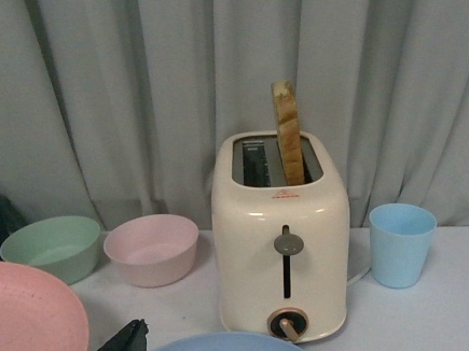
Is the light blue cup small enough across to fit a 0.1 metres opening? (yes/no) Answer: yes
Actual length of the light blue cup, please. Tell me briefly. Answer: About 0.102 metres.
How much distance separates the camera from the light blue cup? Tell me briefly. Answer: Maybe 0.476 metres.
